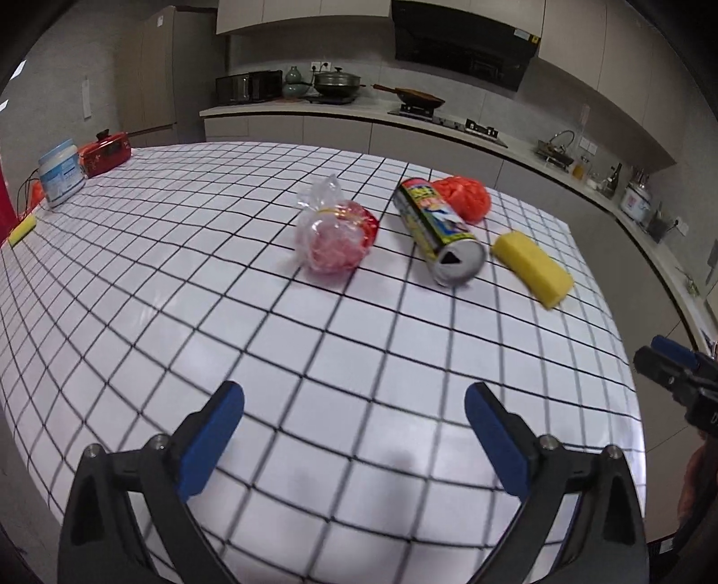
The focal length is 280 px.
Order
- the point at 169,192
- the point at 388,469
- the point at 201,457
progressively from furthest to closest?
1. the point at 169,192
2. the point at 388,469
3. the point at 201,457

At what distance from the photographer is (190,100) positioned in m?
1.354

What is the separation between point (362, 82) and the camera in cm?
151.8

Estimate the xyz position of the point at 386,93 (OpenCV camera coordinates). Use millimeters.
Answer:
(263, -1570, 1563)

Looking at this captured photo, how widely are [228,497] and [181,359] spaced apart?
9.9 centimetres

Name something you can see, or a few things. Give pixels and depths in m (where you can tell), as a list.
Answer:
- small yellow sponge (22,229)
- checked table (179,314): 0.187 m
- red appliance (105,152)
- crumpled orange bag (464,195): 0.305 m
- white tub (61,173)

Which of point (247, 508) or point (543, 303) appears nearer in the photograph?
point (247, 508)

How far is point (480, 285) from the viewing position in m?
0.245

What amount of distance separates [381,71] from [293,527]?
2236 millimetres

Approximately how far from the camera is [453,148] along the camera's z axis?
125.4cm

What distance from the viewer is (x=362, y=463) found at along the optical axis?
13.4cm

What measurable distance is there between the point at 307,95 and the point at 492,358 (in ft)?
7.021

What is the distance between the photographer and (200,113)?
1.451m

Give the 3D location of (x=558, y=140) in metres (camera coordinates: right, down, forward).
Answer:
(1.479, -1.180, 1.262)

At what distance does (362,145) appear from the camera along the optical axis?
1407 millimetres

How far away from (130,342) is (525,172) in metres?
1.729

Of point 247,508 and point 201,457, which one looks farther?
point 247,508

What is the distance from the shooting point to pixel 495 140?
4.075 feet
